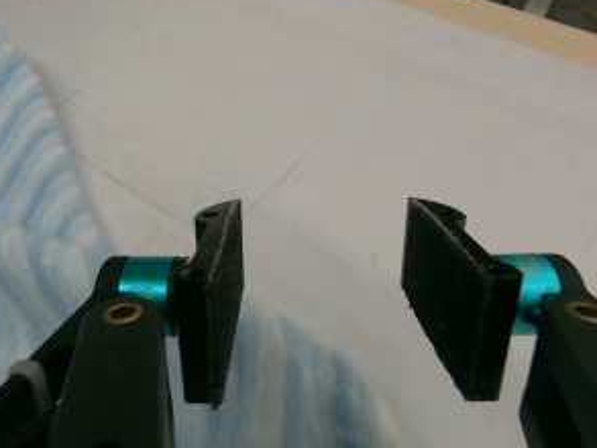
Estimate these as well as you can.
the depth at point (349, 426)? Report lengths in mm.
155 mm
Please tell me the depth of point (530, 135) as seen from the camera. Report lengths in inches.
9 in
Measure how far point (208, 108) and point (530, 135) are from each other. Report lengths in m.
0.18 m
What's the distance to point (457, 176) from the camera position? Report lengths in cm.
22 cm
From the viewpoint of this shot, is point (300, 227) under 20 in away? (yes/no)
yes
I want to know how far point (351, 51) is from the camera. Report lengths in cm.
28 cm
